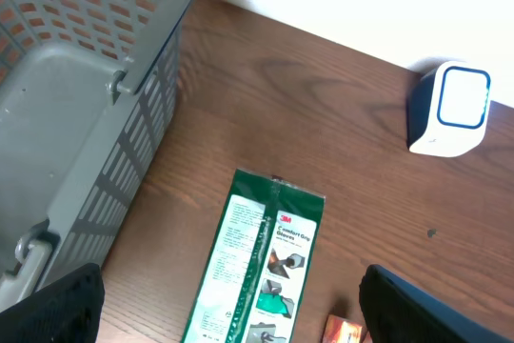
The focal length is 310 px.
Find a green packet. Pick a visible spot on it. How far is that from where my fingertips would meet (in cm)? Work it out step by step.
Where the fingertips would meet: pixel (226, 281), depth ≈ 9.5 cm
Green packet: pixel (247, 301), depth ≈ 40.4 cm
Forward = object depth - fingertip depth = 40.4 - 9.5 = 30.9 cm
Right of the fingertips ≈ 2.5 cm
Down from the fingertips ≈ 13.6 cm
Distance = √(forward² + right² + down²) = √(30.9² + 2.5² + 13.6²) = 33.9 cm
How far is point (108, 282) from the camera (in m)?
0.41
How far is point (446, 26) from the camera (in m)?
0.44
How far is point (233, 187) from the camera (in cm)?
45.1
